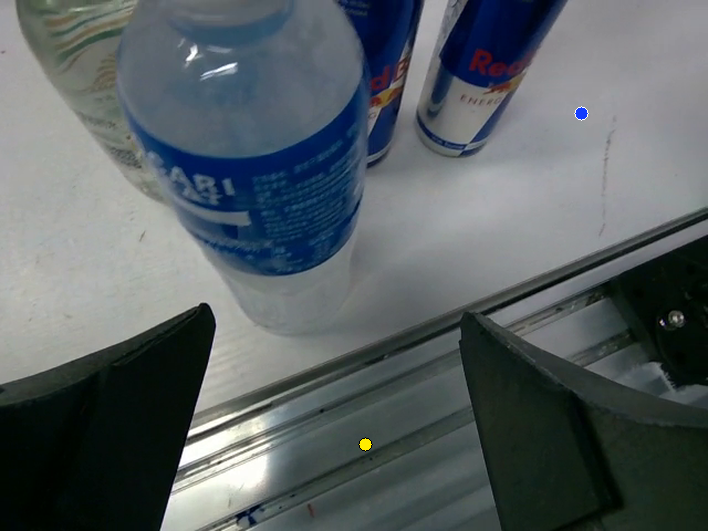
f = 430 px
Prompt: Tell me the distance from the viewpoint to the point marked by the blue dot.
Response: 0.309 m

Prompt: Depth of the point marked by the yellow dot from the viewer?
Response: 0.223 m

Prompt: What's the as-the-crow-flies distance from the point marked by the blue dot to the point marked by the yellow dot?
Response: 0.271 m

